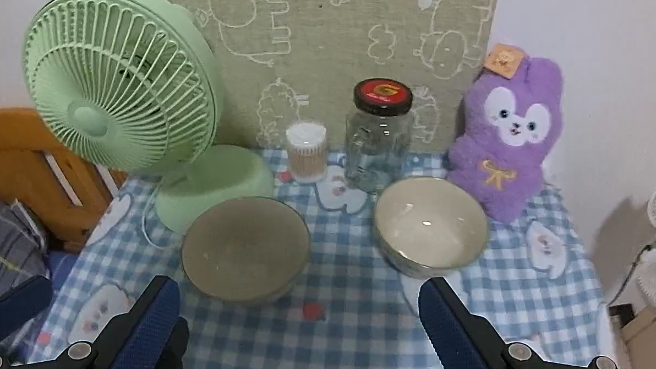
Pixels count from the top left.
in this photo, which way does the purple plush rabbit have to slide to end up at the tan bowl @ [244, 252]: right or left?
(A) right (B) left
=> B
Would you say the tan bowl @ [244, 252] is narrower than 5.8cm?
(A) Yes (B) No
=> B
From where the camera sits, is the tan bowl @ [244, 252] farther or closer than the green fan?
(A) farther (B) closer
=> A
From the camera's viewpoint, does the purple plush rabbit sit closer or farther than the green fan?
(A) farther (B) closer
=> A
For the purple plush rabbit, the stationary target, which direction must the green fan be moved horizontally in the image?
(A) left (B) right
=> B
To reach the tan bowl @ [244, 252] in this image, which way should the purple plush rabbit go vertically?
(A) up (B) down
=> B
Starting from the green fan, which way in the image do you go to reach the tan bowl @ [244, 252]: up or down?
(A) up (B) down
=> B
